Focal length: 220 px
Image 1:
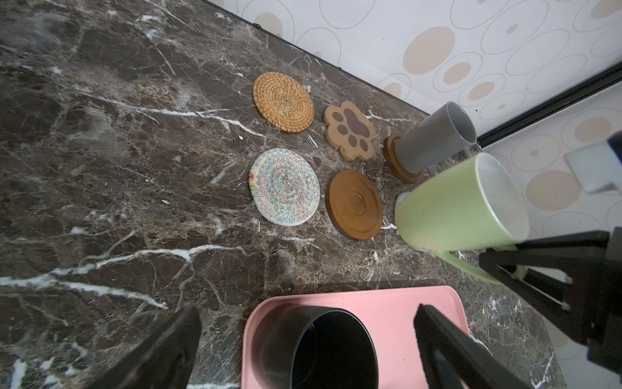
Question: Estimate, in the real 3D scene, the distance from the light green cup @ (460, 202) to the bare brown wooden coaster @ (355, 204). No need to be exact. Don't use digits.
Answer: one hundred sixty-four millimetres

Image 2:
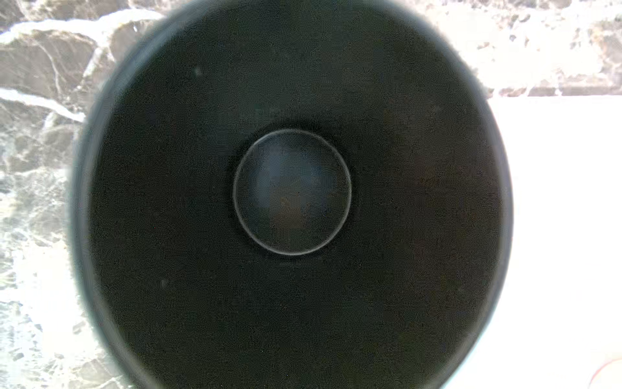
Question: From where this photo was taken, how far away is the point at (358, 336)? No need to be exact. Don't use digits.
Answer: sixty-six millimetres

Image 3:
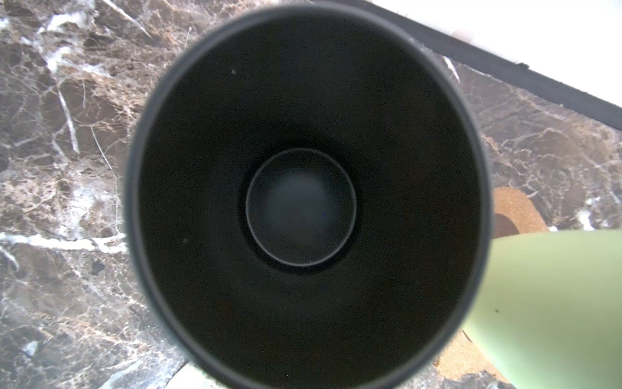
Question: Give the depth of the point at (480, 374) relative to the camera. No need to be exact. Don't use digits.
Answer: one hundred forty-seven millimetres

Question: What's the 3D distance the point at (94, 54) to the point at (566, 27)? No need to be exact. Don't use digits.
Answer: three hundred forty-one millimetres

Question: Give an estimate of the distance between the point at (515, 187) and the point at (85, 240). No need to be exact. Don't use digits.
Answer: two hundred ninety-eight millimetres

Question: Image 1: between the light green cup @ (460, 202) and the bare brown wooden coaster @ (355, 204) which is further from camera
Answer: the bare brown wooden coaster

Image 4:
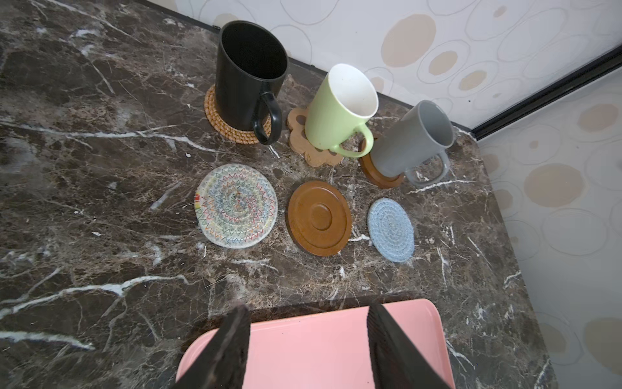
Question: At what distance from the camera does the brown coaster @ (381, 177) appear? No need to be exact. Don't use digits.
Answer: four hundred eleven millimetres

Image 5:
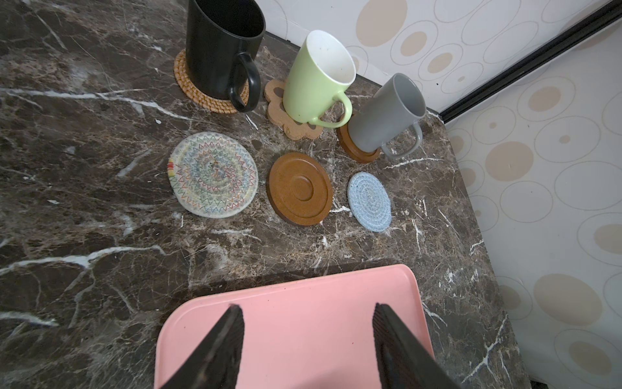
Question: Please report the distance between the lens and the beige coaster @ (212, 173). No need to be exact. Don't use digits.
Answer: two hundred seventy millimetres

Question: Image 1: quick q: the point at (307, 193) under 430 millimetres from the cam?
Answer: yes

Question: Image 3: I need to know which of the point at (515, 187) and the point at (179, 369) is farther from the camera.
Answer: the point at (515, 187)

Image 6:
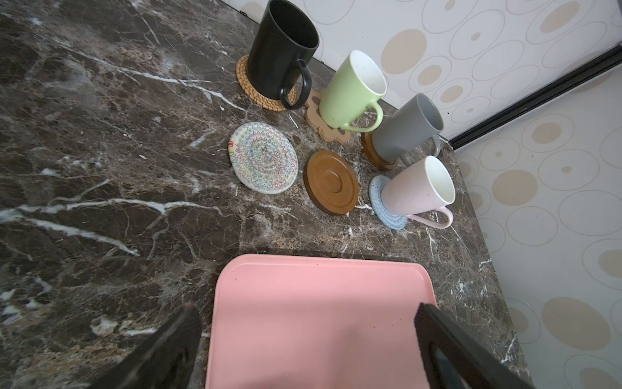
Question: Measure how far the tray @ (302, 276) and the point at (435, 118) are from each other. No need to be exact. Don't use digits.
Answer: three hundred eighty-five millimetres

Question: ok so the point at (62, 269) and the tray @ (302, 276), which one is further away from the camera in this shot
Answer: the tray @ (302, 276)

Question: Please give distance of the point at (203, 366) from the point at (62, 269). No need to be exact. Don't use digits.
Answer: one hundred forty-one millimetres

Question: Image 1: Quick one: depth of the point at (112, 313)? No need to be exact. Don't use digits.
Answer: one hundred eighty-six millimetres

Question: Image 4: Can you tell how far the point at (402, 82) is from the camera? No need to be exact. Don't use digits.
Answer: five hundred thirty-four millimetres

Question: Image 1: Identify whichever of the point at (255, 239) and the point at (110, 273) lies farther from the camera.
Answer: the point at (255, 239)

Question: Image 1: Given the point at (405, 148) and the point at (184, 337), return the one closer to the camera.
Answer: the point at (184, 337)

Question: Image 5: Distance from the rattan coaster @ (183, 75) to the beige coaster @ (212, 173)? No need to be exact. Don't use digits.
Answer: one hundred thirty-eight millimetres

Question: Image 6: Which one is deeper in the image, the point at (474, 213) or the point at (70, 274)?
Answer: the point at (474, 213)

